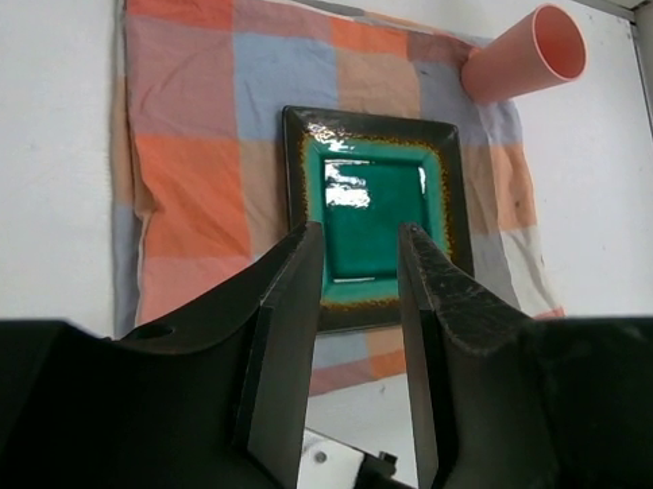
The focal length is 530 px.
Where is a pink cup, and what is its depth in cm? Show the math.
Position in the image: (525, 55)
Endpoints: (462, 71), (582, 35)
Apparent size = √((582 − 462)² + (71 − 35)²) = 125 px
Actual size ≈ 13.8 cm
Distance = focal length × actual size / apparent size = 530 × 13.8 / 125 = 58.5 cm
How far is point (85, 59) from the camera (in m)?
0.418
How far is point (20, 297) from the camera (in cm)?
36.1
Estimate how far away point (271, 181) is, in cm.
47.4
